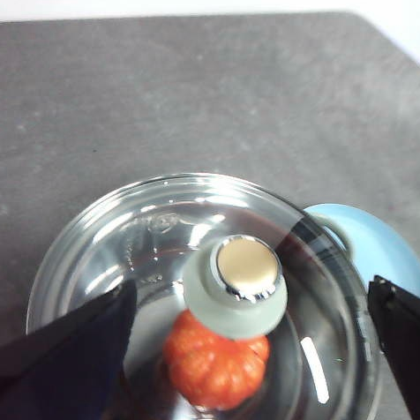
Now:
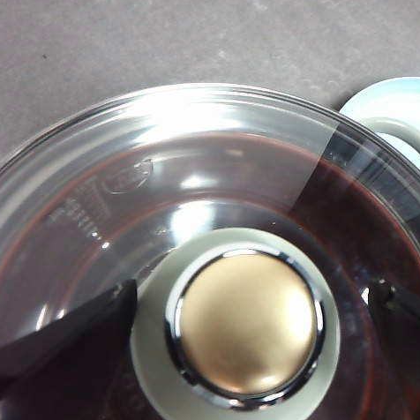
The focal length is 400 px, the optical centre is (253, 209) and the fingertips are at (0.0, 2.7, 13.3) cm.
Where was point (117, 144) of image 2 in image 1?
[167, 199]
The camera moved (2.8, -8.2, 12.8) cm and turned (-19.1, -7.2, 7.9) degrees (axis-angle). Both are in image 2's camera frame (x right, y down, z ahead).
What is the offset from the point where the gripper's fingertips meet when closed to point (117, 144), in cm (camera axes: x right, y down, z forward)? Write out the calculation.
Match in image 1: (167, 199)
Lens distortion: small
Without the rotation = (167, 199) rotated by (19.1, 7.2, -7.9) degrees = (205, 70)
Shift in x = 205 - 117 = 88 px
Pixels from centre = 205 - 253 = -48 px
Depth = (focal length · move right - pixels from centre · move ahead) / shift = (400 · 2.8 - (-48) · 12.8) / 88 = (1120 - (-614.4)) / 88 = 1734.4 / 88 = 19.7 cm
Right of the camera = (x - centre x) · depth / focal length = (117 - 253) · 19.7 / 400 = -6.7 cm
Down from the camera = (y - centre y) · depth / focal length = (144 - 209) · 19.7 / 400 = -3.2 cm
From the fingertips = (right, down, depth) - fingertips = (-6.7, -3.2, 19.7) - (0.0, 2.7, 13.3) = (-6.7, -5.9, 6.4) cm
If I closed now, would that point be between the fingertips? no
